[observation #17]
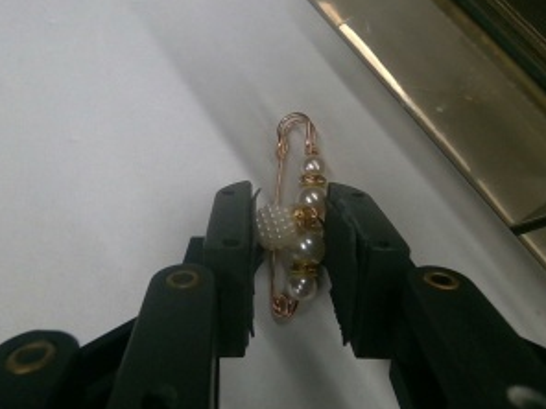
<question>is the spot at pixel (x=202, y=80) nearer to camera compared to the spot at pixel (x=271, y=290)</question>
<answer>nope</answer>
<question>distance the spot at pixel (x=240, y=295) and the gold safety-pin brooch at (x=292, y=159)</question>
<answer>roughly 5.6 cm</answer>
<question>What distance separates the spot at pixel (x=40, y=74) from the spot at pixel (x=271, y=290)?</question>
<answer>roughly 9.9 cm</answer>
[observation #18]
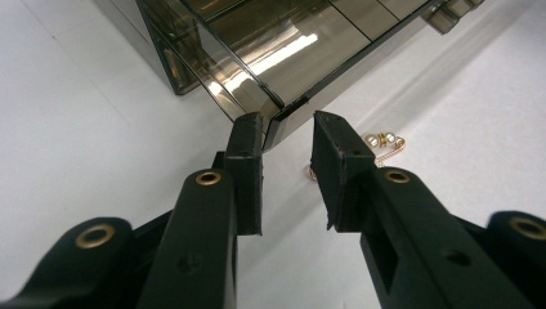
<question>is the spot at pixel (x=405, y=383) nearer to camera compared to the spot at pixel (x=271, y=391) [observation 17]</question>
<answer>yep</answer>
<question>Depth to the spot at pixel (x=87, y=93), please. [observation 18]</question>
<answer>roughly 14.9 cm</answer>
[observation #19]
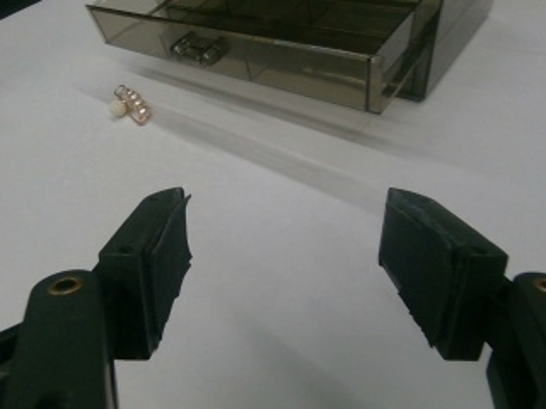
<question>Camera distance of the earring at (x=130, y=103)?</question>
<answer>roughly 26.8 cm</answer>
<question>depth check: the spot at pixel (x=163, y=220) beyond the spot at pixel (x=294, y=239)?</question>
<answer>nope</answer>
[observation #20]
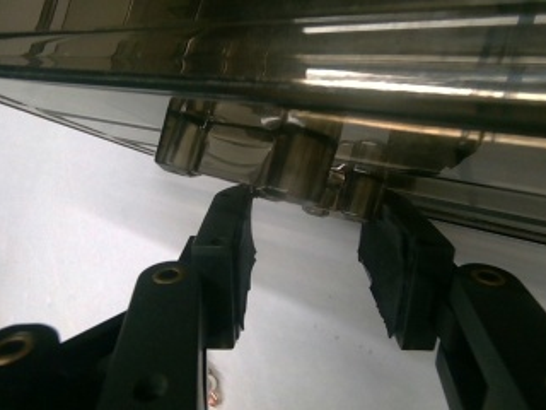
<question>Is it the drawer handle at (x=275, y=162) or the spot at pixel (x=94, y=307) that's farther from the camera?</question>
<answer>the spot at pixel (x=94, y=307)</answer>
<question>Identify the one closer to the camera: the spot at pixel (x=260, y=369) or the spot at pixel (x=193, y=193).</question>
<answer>the spot at pixel (x=260, y=369)</answer>
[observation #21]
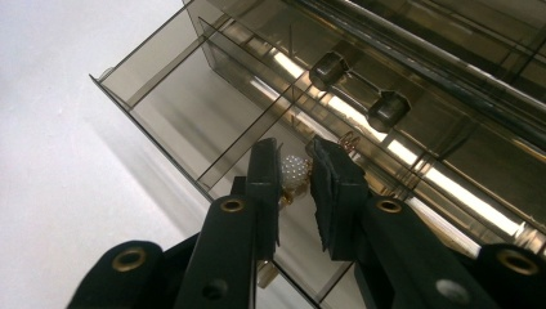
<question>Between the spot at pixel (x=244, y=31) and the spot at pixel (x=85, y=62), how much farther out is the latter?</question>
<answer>roughly 8.6 cm</answer>
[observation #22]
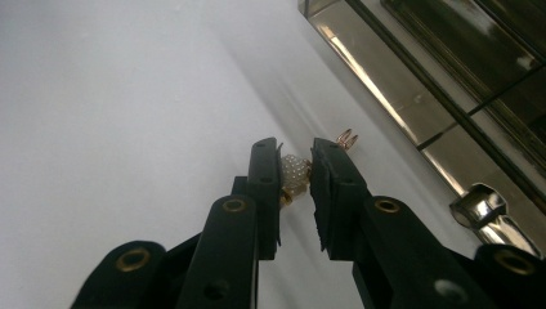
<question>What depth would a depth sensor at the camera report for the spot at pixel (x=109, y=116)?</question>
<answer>roughly 14.3 cm</answer>
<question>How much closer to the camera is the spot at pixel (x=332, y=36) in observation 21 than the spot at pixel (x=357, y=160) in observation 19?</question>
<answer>11.0 cm</answer>
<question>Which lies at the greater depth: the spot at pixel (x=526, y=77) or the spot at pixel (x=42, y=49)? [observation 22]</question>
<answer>the spot at pixel (x=42, y=49)</answer>
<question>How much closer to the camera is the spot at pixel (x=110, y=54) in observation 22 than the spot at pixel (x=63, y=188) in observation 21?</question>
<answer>3.0 cm</answer>
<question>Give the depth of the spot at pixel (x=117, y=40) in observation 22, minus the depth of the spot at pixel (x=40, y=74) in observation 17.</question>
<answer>3.5 cm</answer>
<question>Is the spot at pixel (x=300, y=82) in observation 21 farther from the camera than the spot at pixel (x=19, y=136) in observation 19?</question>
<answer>nope</answer>
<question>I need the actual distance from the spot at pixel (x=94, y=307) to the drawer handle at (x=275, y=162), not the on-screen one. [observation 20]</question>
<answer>roughly 19.5 cm</answer>
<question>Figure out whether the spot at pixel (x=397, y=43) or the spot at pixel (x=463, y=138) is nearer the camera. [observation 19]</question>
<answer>the spot at pixel (x=397, y=43)</answer>
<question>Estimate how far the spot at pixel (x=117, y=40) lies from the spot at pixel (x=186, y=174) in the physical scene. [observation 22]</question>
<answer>roughly 9.0 cm</answer>
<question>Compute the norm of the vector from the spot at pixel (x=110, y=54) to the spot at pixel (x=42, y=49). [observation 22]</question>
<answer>roughly 3.9 cm</answer>
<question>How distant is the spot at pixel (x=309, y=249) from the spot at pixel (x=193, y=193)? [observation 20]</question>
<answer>roughly 6.8 cm</answer>
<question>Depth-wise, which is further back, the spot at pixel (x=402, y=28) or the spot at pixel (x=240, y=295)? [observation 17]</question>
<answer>the spot at pixel (x=402, y=28)</answer>
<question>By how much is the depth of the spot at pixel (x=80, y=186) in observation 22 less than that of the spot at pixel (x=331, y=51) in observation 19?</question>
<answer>3.5 cm</answer>
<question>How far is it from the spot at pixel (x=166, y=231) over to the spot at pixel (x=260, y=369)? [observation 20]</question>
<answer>roughly 8.2 cm</answer>
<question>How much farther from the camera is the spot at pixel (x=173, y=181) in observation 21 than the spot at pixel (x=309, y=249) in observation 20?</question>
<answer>3.1 cm</answer>
